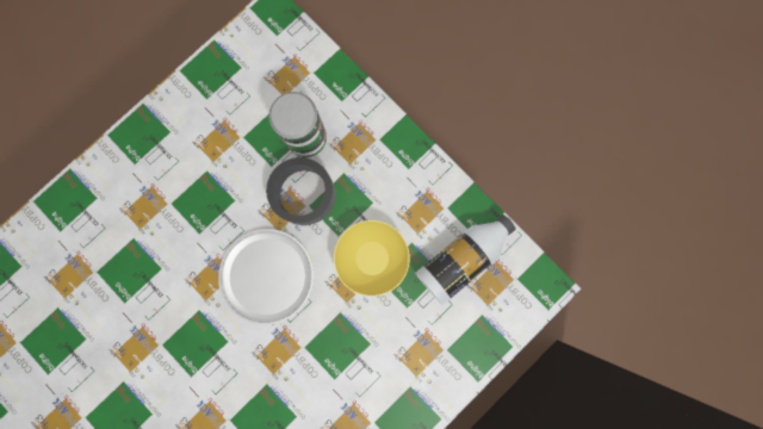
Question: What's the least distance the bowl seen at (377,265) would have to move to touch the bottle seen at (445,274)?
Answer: Approx. 1.5cm.

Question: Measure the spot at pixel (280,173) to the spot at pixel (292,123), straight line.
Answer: Approx. 9.7cm.

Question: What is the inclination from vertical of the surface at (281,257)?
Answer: Approx. 90 deg.

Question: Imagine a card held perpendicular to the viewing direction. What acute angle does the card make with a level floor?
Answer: Approx. 6 deg.

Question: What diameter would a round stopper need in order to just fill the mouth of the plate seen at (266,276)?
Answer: Approx. 14.1cm.

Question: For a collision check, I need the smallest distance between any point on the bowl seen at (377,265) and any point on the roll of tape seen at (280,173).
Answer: Approx. 4.3cm.

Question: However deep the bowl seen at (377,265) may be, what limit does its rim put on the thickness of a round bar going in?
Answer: Approx. 10.8cm.

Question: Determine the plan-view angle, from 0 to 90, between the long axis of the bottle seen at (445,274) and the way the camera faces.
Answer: Approx. 50 deg.

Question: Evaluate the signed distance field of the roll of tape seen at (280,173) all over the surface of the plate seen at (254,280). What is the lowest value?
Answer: Approx. 1.8cm.

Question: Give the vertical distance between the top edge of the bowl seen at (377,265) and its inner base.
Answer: Approx. 4.4cm.

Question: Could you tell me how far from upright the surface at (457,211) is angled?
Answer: Approx. 90 deg.

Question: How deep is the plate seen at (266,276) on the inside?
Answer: Approx. 0.8cm.

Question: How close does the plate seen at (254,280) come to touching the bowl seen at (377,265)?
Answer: Approx. 4.6cm.

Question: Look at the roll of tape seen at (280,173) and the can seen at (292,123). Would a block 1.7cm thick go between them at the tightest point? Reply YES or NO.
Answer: NO.

